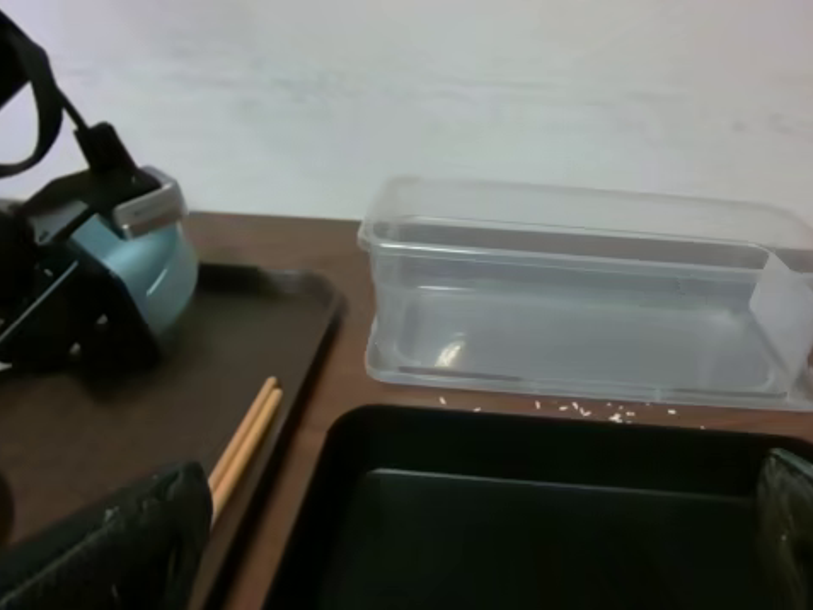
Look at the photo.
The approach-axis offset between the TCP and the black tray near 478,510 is 0.149 metres.
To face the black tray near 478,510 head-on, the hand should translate 0.003 metres right and 0.151 metres down.
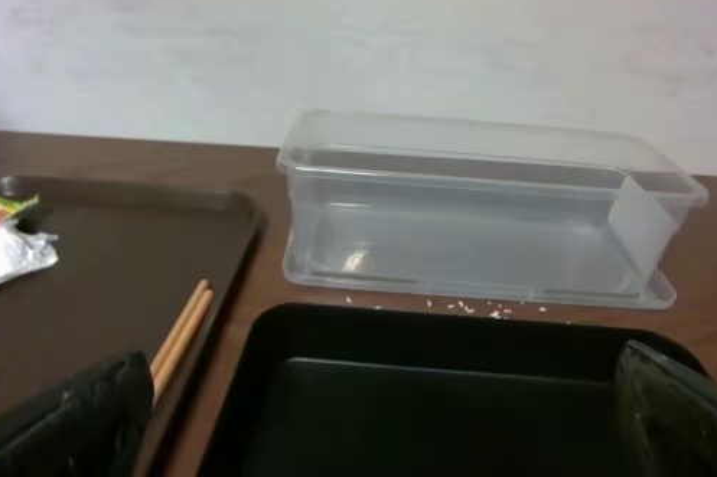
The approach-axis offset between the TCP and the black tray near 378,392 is 0.149 metres.
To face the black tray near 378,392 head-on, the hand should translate 0.003 metres right and 0.151 metres down.
